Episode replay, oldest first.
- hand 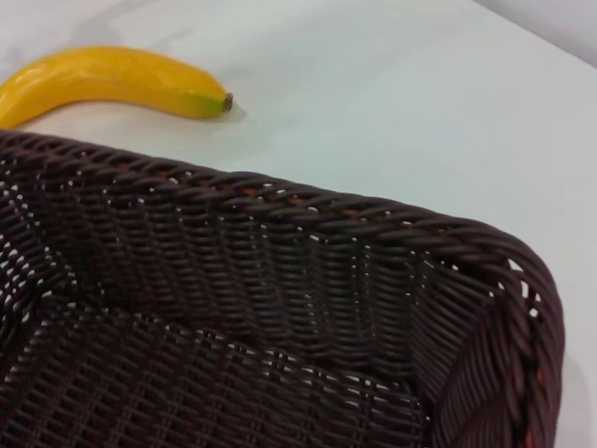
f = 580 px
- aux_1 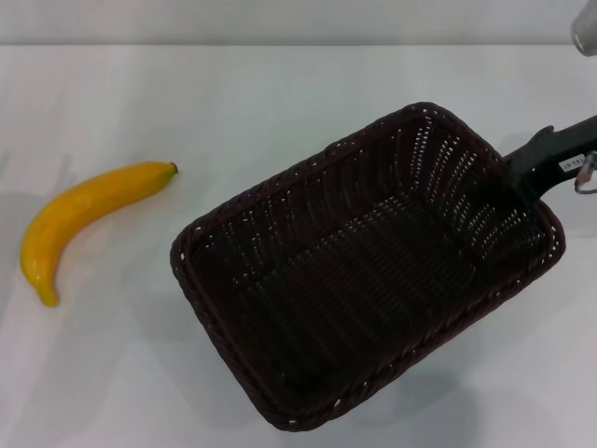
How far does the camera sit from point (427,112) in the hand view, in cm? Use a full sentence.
The z-distance from the camera to point (427,112) in the hand view is 43.4 cm.
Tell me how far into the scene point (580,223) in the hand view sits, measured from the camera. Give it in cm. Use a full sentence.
Looking through the camera, point (580,223) in the hand view is about 35.9 cm away.
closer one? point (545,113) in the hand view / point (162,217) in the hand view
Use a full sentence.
Out of point (545,113) in the hand view and point (162,217) in the hand view, closest to the camera is point (162,217) in the hand view.
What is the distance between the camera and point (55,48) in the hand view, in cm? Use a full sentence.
The distance from the camera to point (55,48) in the hand view is 53.8 cm.
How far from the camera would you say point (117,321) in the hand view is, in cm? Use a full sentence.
From the lens, point (117,321) in the hand view is about 33.6 cm away.
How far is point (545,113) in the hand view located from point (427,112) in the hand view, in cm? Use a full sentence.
A straight line from point (545,113) in the hand view to point (427,112) in the hand view would be 8.3 cm long.
